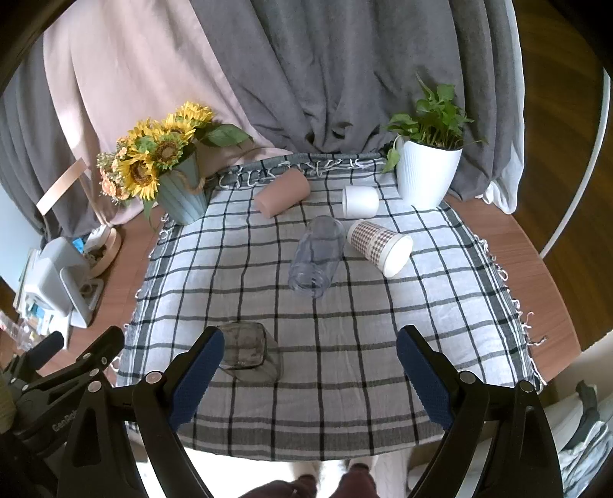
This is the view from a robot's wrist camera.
The camera sees the spot at pixel (276, 196) at a depth of 462 millimetres.
The 3D distance between the spot at pixel (359, 345) and the spot at pixel (276, 196) comes to 323 millimetres.
Relative to the camera, the spot at pixel (359, 345) sits at a depth of 307 millimetres.
Measured from the camera, the closer of the spot at pixel (156, 410) and the spot at pixel (315, 201) is the spot at pixel (156, 410).
